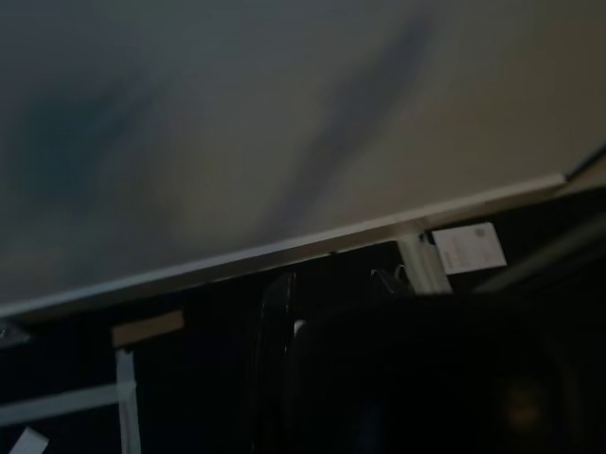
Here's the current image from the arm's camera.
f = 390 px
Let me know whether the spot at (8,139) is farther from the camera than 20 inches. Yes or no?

no

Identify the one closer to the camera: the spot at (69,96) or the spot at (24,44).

the spot at (24,44)

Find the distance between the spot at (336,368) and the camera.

3.2 inches

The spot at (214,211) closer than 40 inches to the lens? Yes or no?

yes

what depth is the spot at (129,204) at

15.4 inches

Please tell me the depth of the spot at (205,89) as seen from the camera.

10.7 inches

